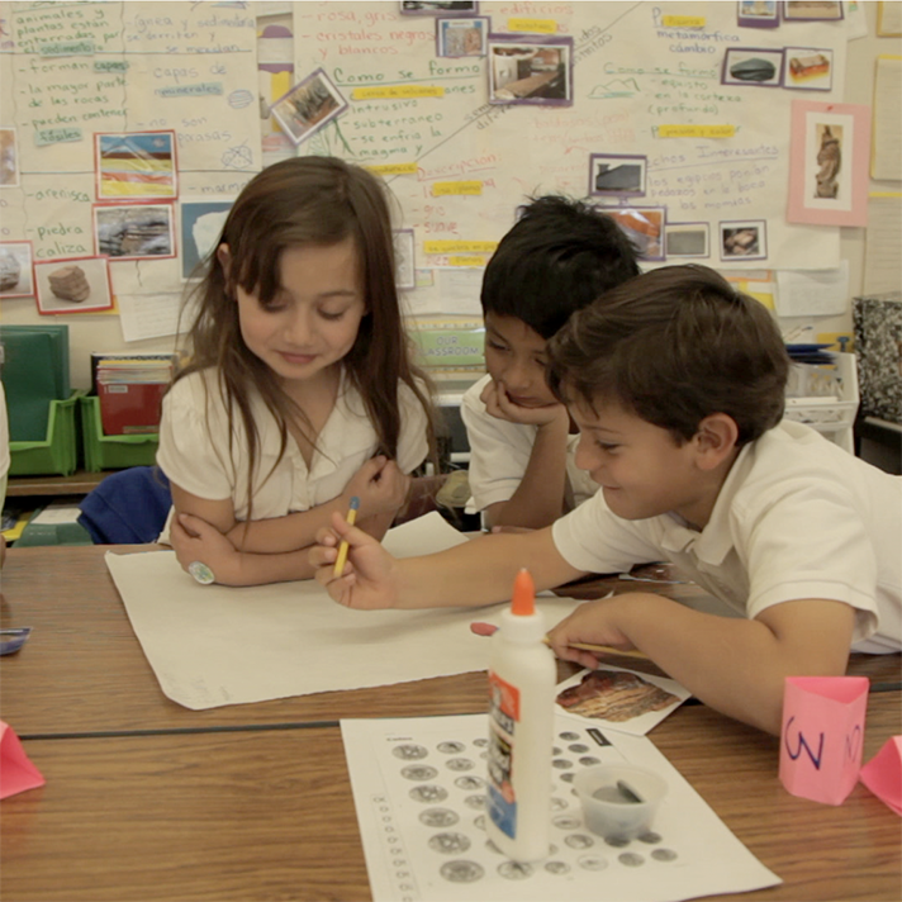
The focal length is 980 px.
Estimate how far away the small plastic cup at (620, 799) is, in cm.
64.0
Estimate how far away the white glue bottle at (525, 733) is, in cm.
55.9
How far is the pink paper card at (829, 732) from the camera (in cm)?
69.4
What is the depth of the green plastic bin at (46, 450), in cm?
238.1
